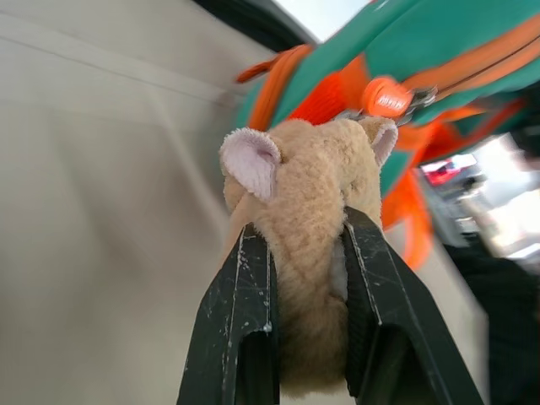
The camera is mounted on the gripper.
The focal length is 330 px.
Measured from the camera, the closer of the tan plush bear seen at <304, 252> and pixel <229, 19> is the tan plush bear seen at <304, 252>.
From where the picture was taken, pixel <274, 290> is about 6 cm away.
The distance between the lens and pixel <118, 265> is 14 cm.
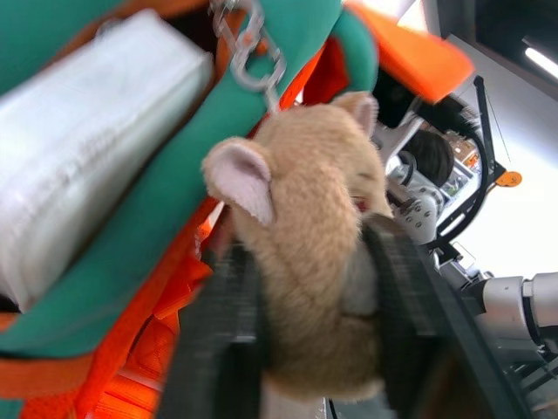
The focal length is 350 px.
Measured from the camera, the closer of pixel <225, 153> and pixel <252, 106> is pixel <225, 153>.
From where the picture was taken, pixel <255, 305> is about 6 cm away.
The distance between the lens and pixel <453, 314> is 6 cm.
